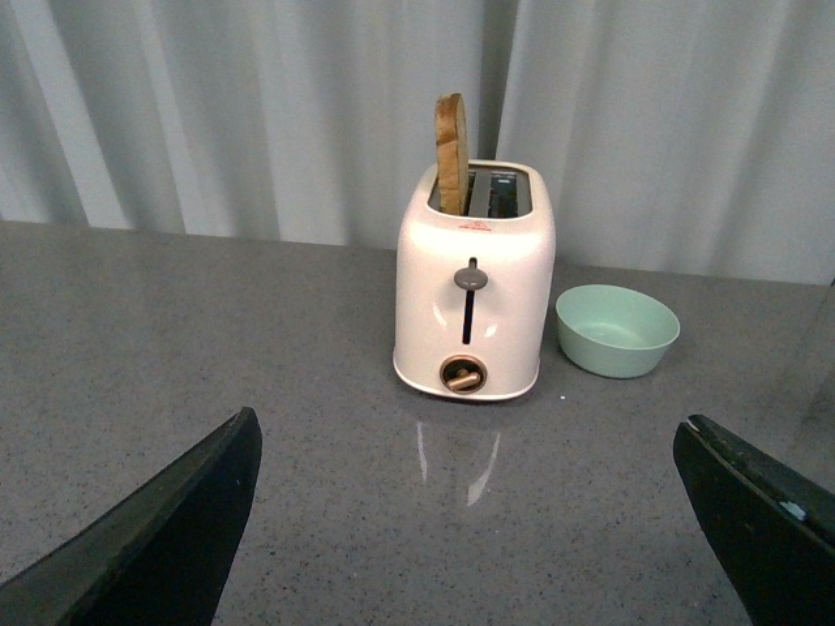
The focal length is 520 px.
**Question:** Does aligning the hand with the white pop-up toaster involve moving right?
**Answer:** yes

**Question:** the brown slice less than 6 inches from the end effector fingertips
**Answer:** no

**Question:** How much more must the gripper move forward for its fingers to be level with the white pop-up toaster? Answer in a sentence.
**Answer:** That'd be 10.1 inches.

